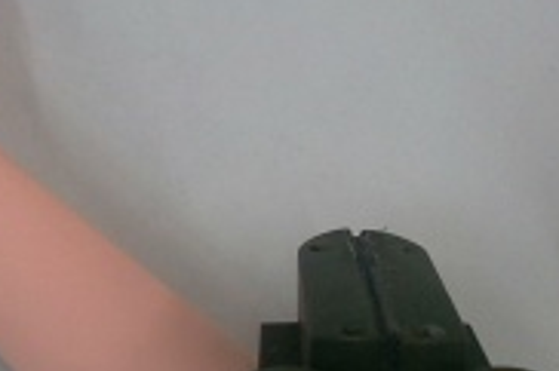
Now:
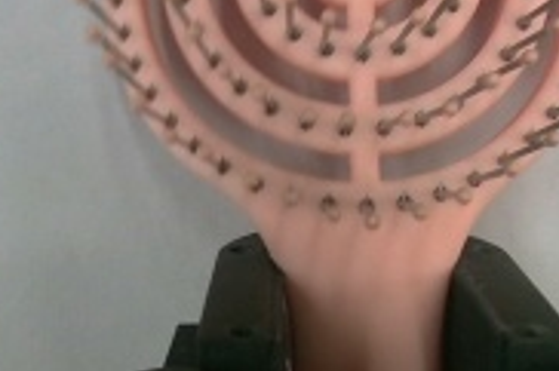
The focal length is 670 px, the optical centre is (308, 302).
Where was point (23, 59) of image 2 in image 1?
out of view
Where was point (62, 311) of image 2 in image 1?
out of view
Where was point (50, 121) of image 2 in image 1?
out of view
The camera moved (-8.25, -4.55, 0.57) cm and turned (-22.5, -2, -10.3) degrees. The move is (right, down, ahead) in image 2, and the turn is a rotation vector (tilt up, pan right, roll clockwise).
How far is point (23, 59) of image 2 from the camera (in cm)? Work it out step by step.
Match in image 1: out of view, so can't triangulate
Estimated depth ≈ 10.5 cm
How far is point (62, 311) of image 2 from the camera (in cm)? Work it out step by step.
Match in image 1: out of view, so can't triangulate
Estimated depth ≈ 11.1 cm
